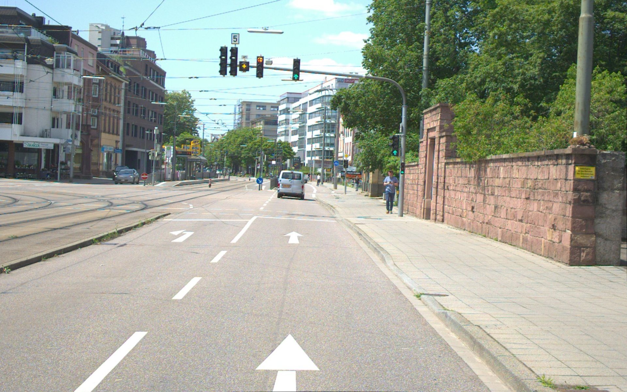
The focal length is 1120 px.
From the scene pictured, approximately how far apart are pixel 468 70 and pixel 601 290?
38.3 meters

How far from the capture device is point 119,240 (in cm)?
2529

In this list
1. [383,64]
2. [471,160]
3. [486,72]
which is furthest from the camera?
[383,64]

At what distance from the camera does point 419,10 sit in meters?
54.4

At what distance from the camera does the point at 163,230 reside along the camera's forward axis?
97.4 ft

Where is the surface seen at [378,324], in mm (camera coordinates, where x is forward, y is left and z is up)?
(11408, -688, -1342)

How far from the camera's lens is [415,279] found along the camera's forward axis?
16.4 m

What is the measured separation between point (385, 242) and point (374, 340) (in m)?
14.0

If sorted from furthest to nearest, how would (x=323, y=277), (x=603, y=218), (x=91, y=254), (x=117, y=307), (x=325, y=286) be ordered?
1. (x=91, y=254)
2. (x=603, y=218)
3. (x=323, y=277)
4. (x=325, y=286)
5. (x=117, y=307)

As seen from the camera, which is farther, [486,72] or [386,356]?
[486,72]

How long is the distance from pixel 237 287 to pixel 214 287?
0.31 m

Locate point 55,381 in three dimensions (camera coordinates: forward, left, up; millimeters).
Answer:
(8186, 1875, -1373)

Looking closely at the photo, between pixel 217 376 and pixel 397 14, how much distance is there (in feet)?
161

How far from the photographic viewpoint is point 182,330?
11.0 m

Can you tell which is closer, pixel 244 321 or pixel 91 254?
pixel 244 321

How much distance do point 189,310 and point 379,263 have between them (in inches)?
297

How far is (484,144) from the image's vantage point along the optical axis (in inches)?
1079

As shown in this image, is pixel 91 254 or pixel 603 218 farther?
pixel 91 254

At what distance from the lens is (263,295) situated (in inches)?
563

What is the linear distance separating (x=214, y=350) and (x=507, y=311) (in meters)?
3.95

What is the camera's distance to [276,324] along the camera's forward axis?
37.3 feet

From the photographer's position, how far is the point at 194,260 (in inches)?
776

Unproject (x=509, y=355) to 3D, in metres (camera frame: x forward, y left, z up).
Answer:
(8.91, -1.58, -1.29)
